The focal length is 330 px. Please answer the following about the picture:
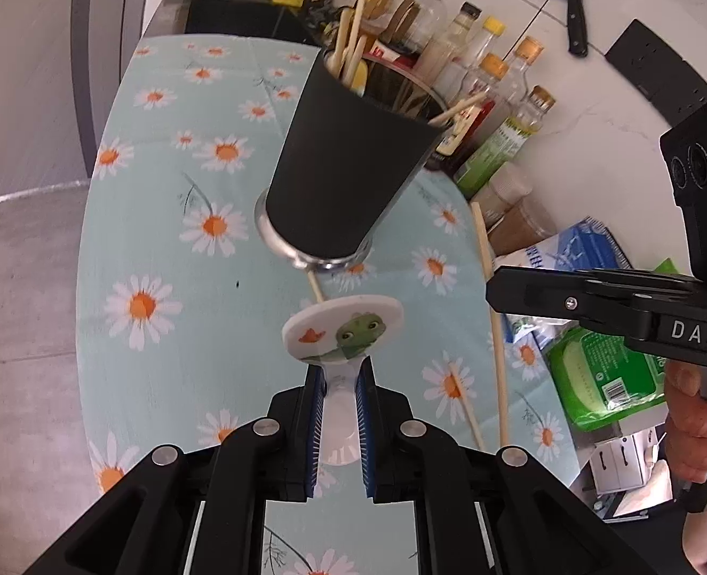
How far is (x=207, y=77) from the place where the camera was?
0.387 meters

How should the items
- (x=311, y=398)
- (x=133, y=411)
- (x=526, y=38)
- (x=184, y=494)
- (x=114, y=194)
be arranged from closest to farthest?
(x=184, y=494)
(x=311, y=398)
(x=133, y=411)
(x=114, y=194)
(x=526, y=38)

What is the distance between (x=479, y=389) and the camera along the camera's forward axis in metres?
0.306

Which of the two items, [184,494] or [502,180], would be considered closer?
[184,494]

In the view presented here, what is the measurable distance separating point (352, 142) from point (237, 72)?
1.268 ft

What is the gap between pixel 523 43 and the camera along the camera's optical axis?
1.044ft

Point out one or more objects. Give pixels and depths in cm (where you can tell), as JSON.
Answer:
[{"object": "held chopstick", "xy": [487, 267]}, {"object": "daisy tablecloth", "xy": [154, 246], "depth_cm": 24.1}, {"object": "white spoon", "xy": [343, 331]}, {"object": "green pack", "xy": [602, 374], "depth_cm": 30.6}]

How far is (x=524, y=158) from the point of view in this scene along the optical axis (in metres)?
0.419

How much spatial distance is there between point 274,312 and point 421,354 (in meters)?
0.139

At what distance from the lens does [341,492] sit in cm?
20.9

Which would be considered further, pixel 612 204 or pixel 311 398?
pixel 612 204

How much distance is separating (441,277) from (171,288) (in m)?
0.273

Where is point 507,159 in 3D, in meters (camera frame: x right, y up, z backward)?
(0.219, 0.179, -0.405)

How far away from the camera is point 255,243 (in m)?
0.285

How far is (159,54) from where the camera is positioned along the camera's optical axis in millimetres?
381

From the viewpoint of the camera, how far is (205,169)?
303 mm

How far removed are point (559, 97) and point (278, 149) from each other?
39.7 cm

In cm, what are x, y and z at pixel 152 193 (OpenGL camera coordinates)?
(-19.1, 9.0, -26.4)
